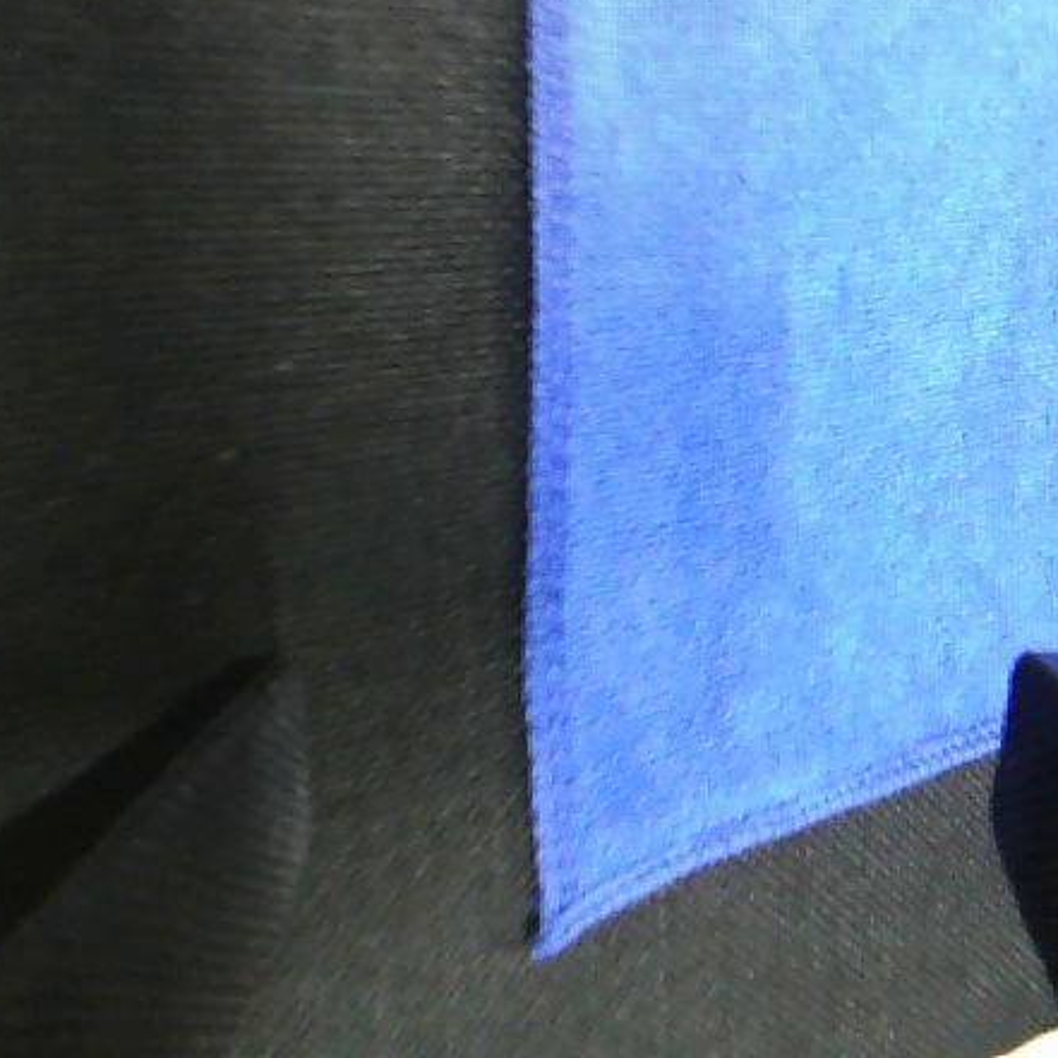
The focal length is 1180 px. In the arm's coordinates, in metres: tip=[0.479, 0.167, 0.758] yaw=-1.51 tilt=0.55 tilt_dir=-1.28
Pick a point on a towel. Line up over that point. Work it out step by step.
Towel: at (970, 267)
Going straight down, the gripper lands at: (521, 632)
Gap right in the image: about 0.078 m
Gap up in the image: about 0.041 m
Image right, in the arm's axes = (cos(yaw), sin(yaw)) = (cos(-1.51), sin(-1.51)) = (0.061, -0.998)
Image up, in the arm's axes = (-sin(yaw), cos(yaw)) = (0.998, 0.061)
Move = gap right * image right + gap up * image up = 0.078 * (0.061, -0.998) + 0.041 * (0.998, 0.061) = (0.046, -0.075) m
Target = tip + move = (0.479, 0.167) + (0.046, -0.075) = (0.525, 0.092) m
Distance to move = sqrt(0.046^2 + (-0.075)^2) = 0.088 m
Lined up before moving (within 0.02 m)? 0.088 >= 0.02, so no
